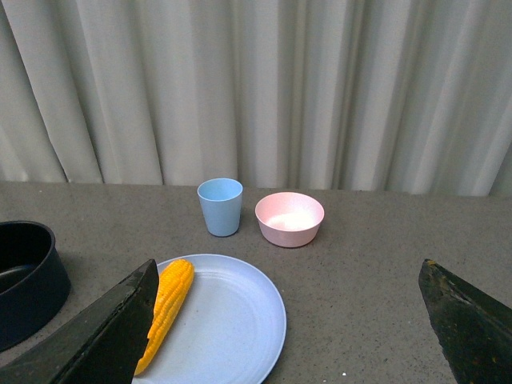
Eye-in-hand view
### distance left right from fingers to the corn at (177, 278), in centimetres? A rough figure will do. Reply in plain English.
The left-right offset of the corn at (177, 278) with respect to the end effector is 11 cm left.

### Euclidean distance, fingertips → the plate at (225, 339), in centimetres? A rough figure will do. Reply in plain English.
The distance separating the plate at (225, 339) from the fingertips is 33 cm.

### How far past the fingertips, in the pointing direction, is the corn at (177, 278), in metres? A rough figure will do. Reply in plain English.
In the gripper's forward direction, the gap from the tips to the corn at (177, 278) measures 0.23 m.

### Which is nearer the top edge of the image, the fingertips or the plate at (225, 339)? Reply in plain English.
The fingertips are nearer the top of the image than the plate at (225, 339).

